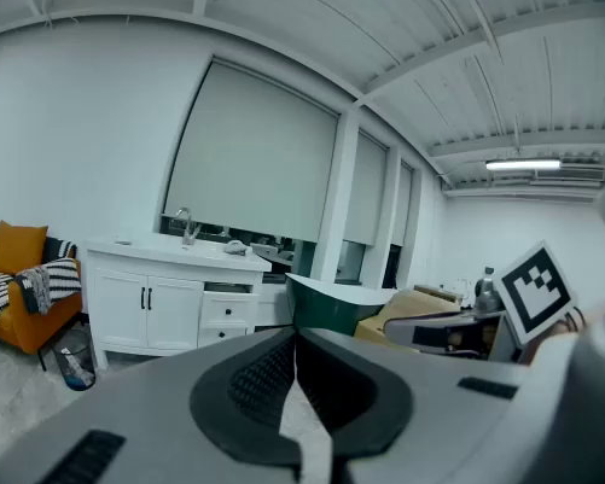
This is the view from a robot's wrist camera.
[request] I'd like the distance from the camera to pixel (405, 99). Round it. Use a full sentence.
[reply] From where the picture was taken, pixel (405, 99) is about 1.9 metres away.
[request] Could you tell me how far apart pixel (405, 99) and pixel (260, 151) really are? Round it. Use a full sentence.
[reply] Going straight from pixel (405, 99) to pixel (260, 151) covers 2.1 metres.
[request] Which of pixel (423, 231) and pixel (207, 266) is at the front, depth-wise? Use a full sentence.
[reply] Checking pixel (423, 231) against pixel (207, 266), the one with less depth is pixel (207, 266).
